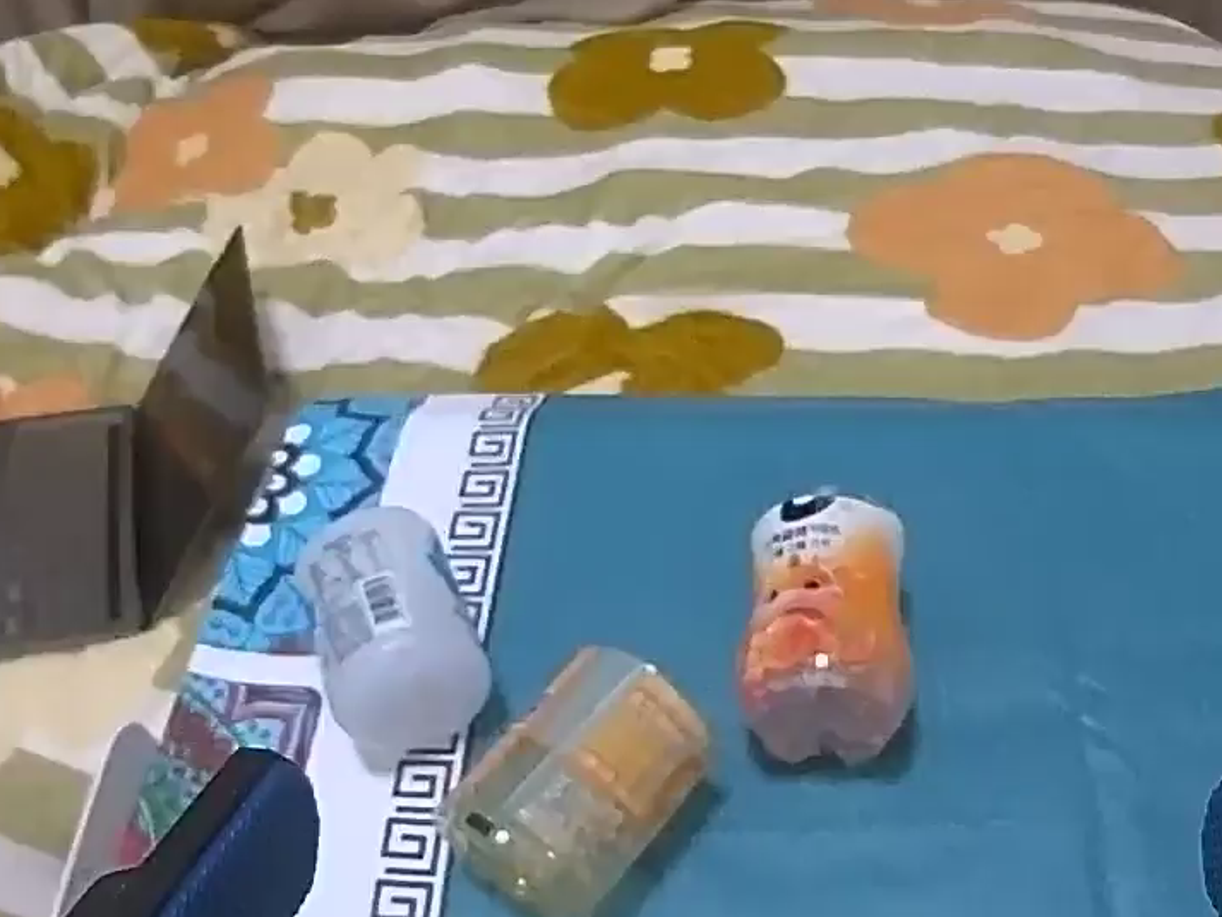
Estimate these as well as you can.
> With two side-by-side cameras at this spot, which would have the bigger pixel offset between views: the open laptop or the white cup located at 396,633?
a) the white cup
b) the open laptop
a
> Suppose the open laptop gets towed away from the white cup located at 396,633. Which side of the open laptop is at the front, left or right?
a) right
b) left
b
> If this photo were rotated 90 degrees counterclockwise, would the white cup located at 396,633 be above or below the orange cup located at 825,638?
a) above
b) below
b
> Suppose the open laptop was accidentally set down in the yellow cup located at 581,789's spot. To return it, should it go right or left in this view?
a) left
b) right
a
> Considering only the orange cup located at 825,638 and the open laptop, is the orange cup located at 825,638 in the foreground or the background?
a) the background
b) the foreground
b
